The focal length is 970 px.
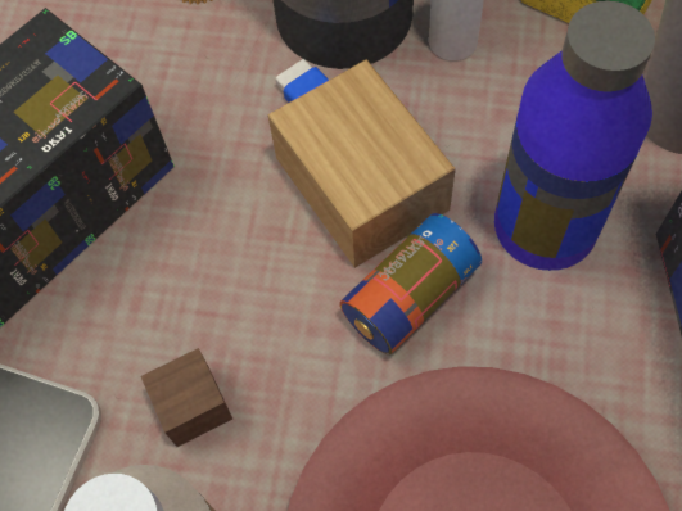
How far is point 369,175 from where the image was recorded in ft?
1.435

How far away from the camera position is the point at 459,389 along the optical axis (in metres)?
0.427

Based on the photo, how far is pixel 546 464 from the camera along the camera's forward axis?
41.8 cm

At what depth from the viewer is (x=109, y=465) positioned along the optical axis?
1.418 ft

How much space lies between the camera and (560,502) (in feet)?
1.359

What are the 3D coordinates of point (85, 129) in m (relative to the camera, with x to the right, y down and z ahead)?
(-0.110, -0.055, 0.415)

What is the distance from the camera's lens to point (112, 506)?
304 millimetres

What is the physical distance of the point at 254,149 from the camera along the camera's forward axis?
49.5cm

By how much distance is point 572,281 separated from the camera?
45.9 centimetres

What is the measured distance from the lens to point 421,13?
0.526 m

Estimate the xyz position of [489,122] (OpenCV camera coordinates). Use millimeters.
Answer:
(77, -69, 496)
